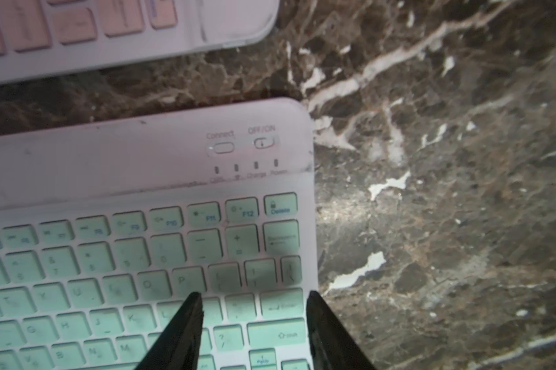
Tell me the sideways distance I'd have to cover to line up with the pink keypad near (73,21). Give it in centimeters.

That's 6.7 cm to the left.

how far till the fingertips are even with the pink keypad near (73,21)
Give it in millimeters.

37 mm ahead.

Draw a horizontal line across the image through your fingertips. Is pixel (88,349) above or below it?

In the image, pixel (88,349) is below the fingertips.

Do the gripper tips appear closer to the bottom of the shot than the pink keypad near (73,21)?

Yes.

